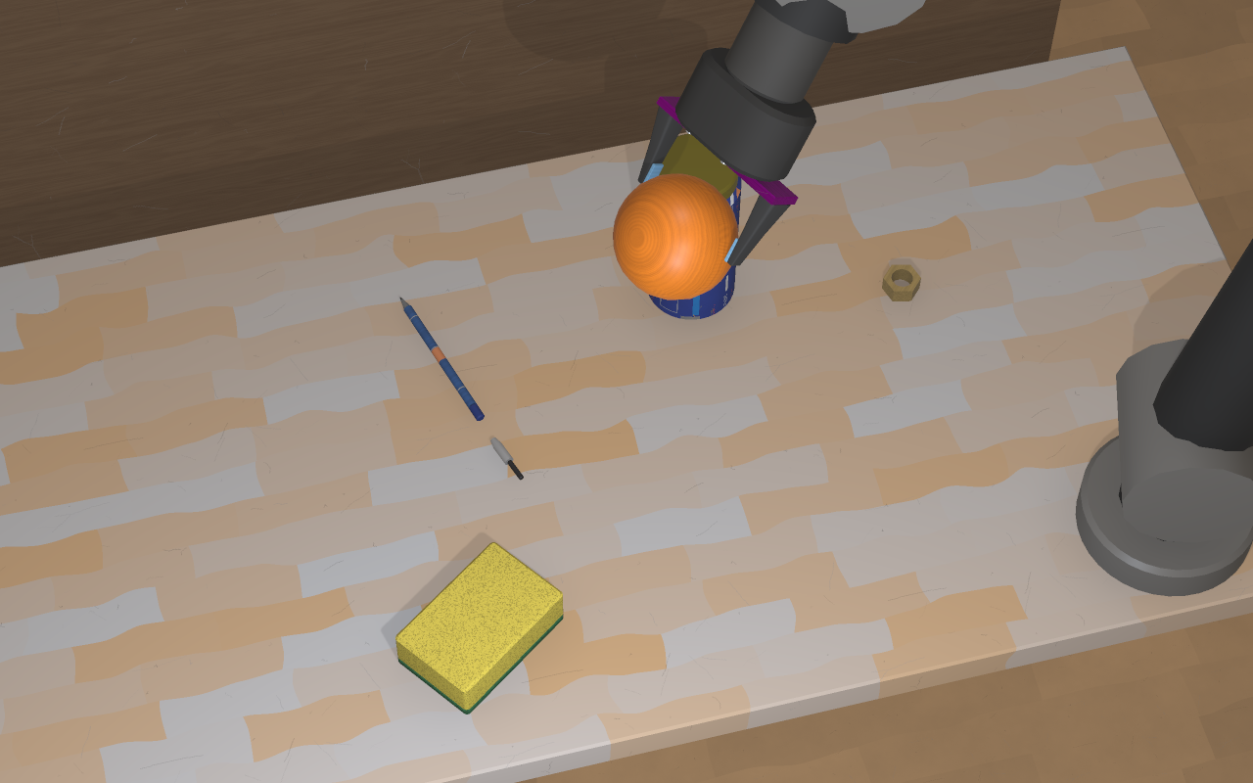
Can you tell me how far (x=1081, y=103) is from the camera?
224.7 cm

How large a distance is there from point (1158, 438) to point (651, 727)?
40.7 cm

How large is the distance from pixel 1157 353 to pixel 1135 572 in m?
0.164

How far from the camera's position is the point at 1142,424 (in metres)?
1.902

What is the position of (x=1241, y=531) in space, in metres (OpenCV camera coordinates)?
(0.445, 0.102, 1.976)

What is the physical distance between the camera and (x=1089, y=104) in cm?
224.6

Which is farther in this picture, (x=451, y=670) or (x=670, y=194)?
(x=451, y=670)

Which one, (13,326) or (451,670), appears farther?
(13,326)

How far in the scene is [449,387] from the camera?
208.4cm

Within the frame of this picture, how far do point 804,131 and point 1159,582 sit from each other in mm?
490

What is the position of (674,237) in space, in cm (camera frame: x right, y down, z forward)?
(3.0, -9.7, 171.8)

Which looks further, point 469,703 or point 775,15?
point 469,703

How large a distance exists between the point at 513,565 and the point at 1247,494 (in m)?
0.517

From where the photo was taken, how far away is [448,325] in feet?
6.944

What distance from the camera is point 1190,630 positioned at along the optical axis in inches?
106.98

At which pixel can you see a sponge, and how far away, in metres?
(480, 627), 1.926 metres

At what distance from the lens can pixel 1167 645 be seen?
2708mm

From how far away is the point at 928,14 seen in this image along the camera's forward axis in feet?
7.934

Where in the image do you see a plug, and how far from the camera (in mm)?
[505, 456], 2041 mm
